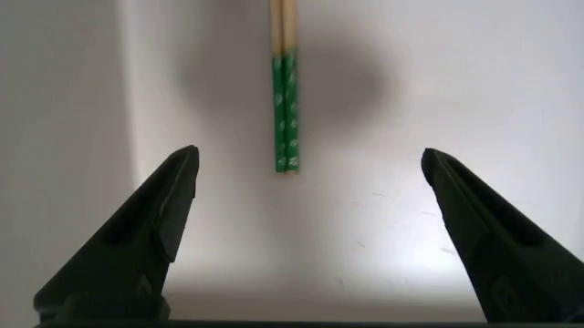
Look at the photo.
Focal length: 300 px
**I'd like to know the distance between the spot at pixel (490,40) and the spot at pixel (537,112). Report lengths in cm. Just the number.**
5.2

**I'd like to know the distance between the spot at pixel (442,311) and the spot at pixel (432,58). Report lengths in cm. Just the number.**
17.3

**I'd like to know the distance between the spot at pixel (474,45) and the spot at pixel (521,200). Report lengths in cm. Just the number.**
10.3

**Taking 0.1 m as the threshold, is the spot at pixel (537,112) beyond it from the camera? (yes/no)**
Yes.

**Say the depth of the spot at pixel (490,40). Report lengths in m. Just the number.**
0.168

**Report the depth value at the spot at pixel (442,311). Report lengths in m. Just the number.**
0.212

